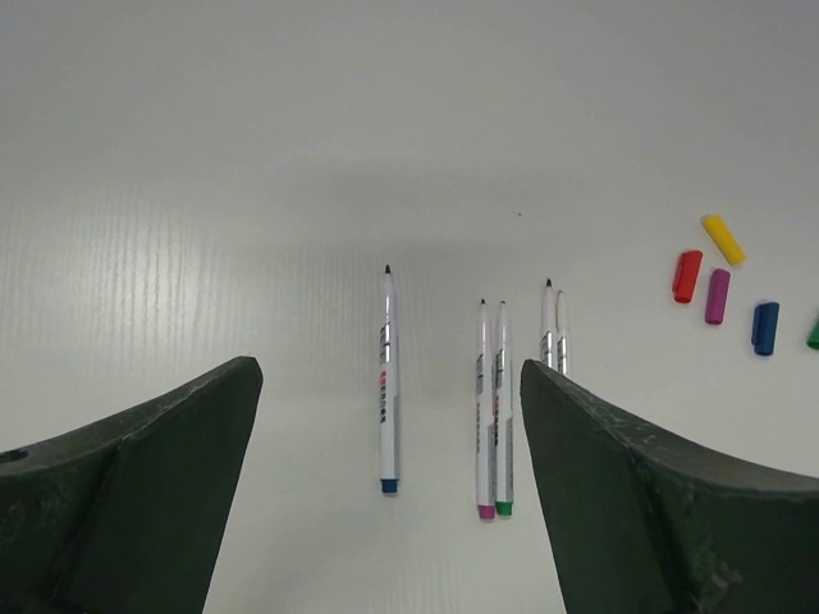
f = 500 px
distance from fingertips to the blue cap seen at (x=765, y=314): 34.4 cm.
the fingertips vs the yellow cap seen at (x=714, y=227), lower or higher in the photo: Lower.
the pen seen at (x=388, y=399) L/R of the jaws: Left.
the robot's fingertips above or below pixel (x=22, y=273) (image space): Below.
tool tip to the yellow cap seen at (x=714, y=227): 33.9 cm.
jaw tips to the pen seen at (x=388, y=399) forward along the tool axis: 6.6 cm.
